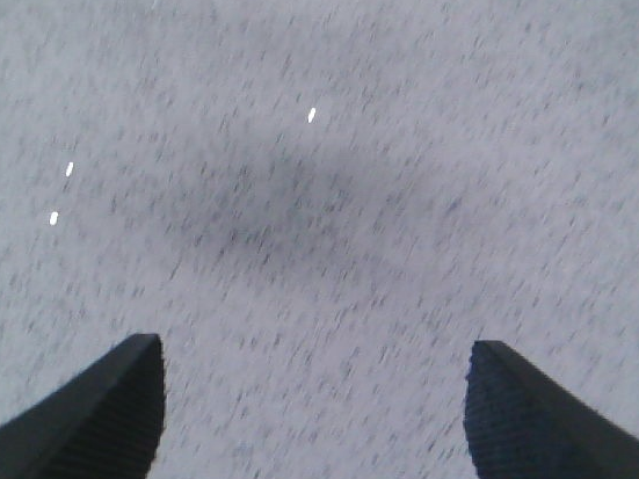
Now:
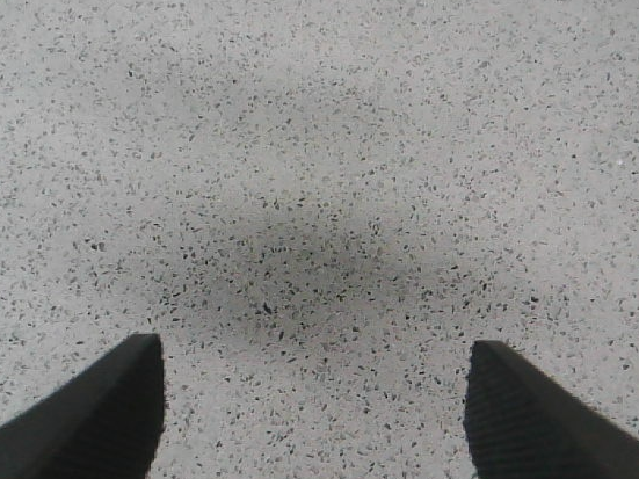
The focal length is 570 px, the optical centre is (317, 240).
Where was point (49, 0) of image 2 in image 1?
[33, 126]
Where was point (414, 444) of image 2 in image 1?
out of view
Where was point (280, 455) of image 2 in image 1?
out of view
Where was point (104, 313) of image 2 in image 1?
hidden
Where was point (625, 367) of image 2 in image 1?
out of view
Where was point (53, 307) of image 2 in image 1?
hidden
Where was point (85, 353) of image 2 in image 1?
out of view
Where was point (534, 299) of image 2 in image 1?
hidden
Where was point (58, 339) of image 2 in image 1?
out of view
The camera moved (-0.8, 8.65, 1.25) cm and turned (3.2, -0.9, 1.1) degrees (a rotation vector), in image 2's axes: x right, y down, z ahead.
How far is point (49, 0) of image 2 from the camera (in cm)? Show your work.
Match in image 1: (33, 126)
Lens distortion: small
Corrected for the turn = (33, 126) rotated by (-3.2, 0.9, -1.1) degrees = (45, 165)
Shift in y = 165 - 0 = 165 px
Pixels from centre = 165 - 240 = -75 px
Depth = (focal length · move down - pixels from centre · move ahead) / shift = (570 · 8.65 - (-75) · 1.25) / 165 = (4930.5 - (-93.75)) / 165 = 5024.25 / 165 = 30.4 cm
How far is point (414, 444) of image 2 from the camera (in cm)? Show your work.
Match in image 1: out of view, so can't triangulate
Depth ≈ 23.5 cm
